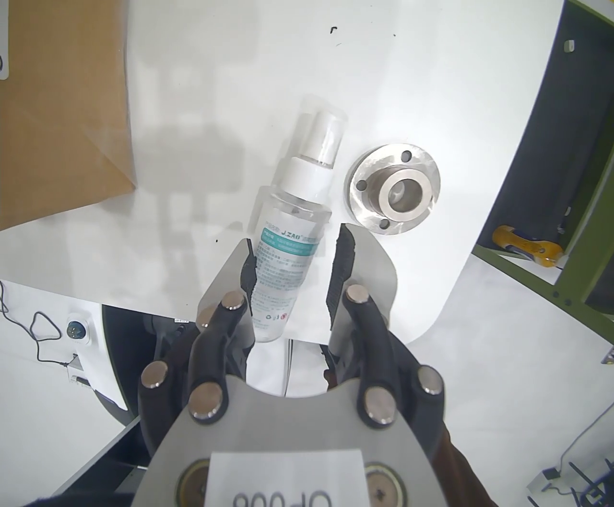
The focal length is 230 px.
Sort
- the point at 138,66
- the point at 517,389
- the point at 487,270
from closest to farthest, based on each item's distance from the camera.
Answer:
the point at 138,66 → the point at 487,270 → the point at 517,389

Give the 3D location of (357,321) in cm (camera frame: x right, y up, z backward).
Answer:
(1.9, -2.6, -7.7)

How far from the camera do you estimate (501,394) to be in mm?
1060

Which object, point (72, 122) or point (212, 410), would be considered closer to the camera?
point (212, 410)

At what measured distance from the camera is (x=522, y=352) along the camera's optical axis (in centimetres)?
97.2

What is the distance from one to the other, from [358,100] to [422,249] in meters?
0.107

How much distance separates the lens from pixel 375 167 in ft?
0.467

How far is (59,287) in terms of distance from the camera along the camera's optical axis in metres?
0.186

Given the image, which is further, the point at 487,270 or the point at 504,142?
the point at 487,270

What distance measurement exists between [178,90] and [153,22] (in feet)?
0.123

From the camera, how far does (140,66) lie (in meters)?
0.126

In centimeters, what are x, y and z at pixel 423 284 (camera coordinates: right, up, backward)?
(9.4, -2.9, -17.1)

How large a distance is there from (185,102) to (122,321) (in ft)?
2.086

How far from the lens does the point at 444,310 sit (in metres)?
0.905

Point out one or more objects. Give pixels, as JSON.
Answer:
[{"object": "round metal flange", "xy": [394, 188]}, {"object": "clear spray bottle", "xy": [287, 249]}]

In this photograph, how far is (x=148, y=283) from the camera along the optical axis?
7.15 inches

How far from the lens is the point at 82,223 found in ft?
0.539
